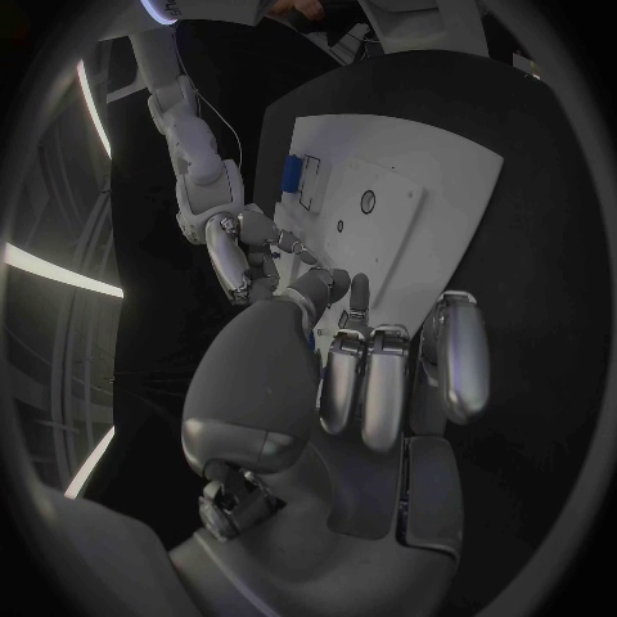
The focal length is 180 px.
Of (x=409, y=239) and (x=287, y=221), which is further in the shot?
(x=287, y=221)

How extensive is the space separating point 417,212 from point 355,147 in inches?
4.58

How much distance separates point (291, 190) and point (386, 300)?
10.14 inches

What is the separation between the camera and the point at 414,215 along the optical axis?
0.131 m

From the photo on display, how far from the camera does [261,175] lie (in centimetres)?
54.3

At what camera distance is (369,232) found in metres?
0.177

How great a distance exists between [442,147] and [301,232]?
0.247 m

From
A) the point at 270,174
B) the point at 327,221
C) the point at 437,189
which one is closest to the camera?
the point at 437,189

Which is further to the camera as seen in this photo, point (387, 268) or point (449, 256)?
point (387, 268)

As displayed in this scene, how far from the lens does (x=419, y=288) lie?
141 mm

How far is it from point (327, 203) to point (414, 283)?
0.537 ft

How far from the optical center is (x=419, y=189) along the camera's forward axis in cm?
12.1

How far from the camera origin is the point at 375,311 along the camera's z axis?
188mm

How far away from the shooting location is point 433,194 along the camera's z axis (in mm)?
116

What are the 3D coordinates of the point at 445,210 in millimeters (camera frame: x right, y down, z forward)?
(110, -65, 110)

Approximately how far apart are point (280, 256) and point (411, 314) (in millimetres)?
307

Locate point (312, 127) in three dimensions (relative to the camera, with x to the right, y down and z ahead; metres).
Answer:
(0.002, -0.264, 0.253)

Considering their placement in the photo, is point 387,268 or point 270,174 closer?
point 387,268

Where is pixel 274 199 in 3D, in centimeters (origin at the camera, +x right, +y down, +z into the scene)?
(-10.3, -24.5, 44.6)

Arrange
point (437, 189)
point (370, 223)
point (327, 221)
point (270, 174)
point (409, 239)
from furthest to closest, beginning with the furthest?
point (270, 174) > point (327, 221) > point (370, 223) > point (409, 239) > point (437, 189)

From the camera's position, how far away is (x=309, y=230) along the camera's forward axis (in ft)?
0.974

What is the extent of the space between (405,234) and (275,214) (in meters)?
0.335

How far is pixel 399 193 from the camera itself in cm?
13.9
